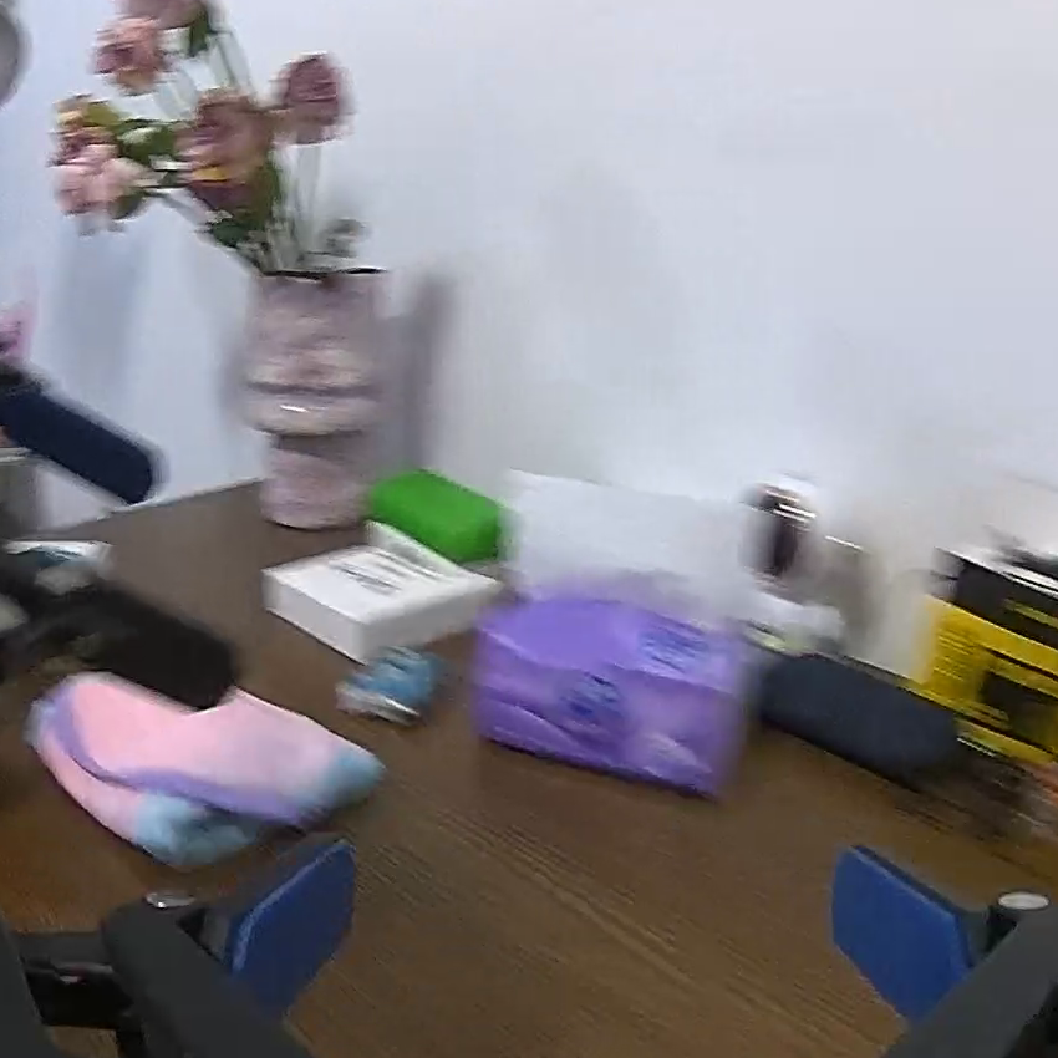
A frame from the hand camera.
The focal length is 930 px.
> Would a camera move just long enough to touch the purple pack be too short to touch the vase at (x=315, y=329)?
yes
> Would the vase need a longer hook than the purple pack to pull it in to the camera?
yes
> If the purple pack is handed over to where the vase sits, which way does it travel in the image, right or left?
left
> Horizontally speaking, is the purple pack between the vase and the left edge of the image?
no
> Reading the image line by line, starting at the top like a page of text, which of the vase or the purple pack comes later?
the purple pack
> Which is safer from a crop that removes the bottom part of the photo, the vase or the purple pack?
the vase
